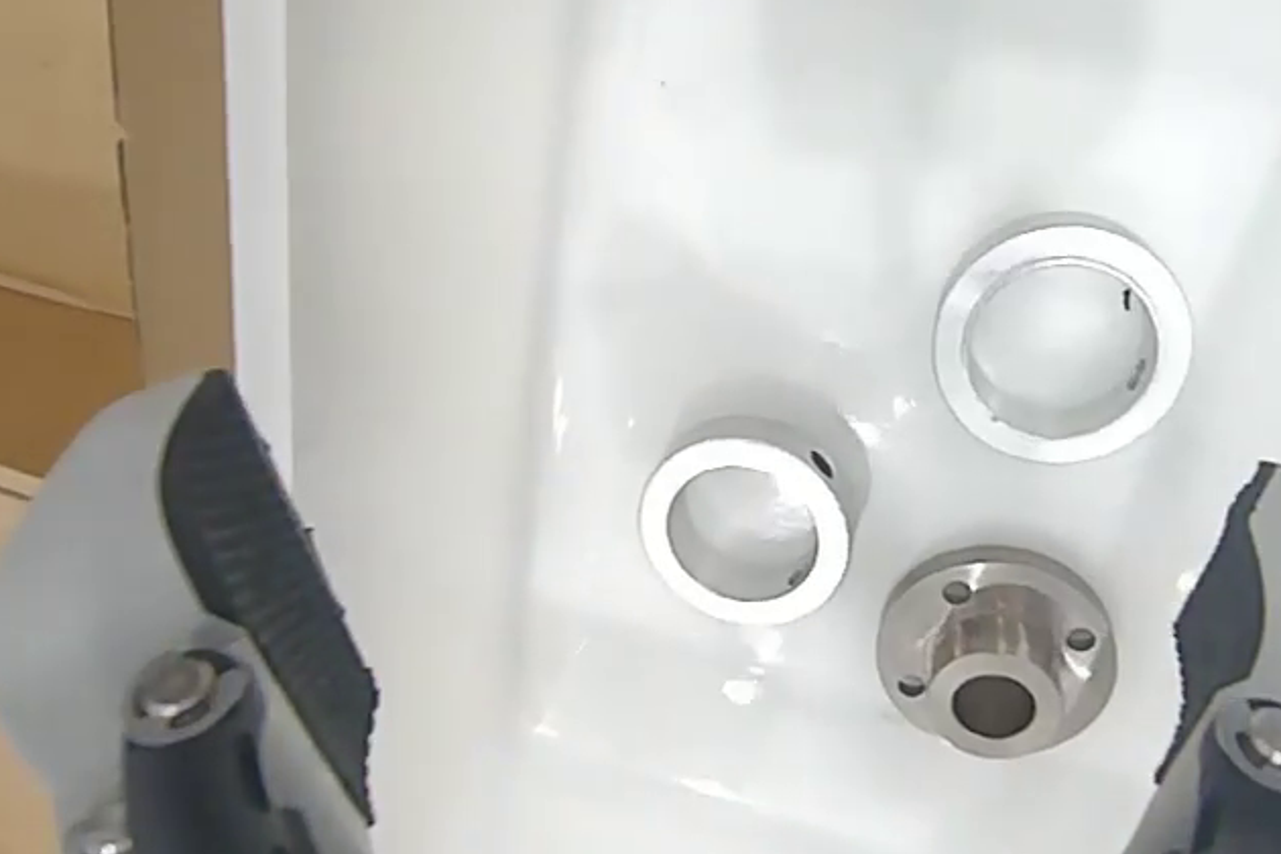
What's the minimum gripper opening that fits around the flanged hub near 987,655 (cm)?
About 5.4 cm across.

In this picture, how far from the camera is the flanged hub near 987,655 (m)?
Roughly 0.210 m.

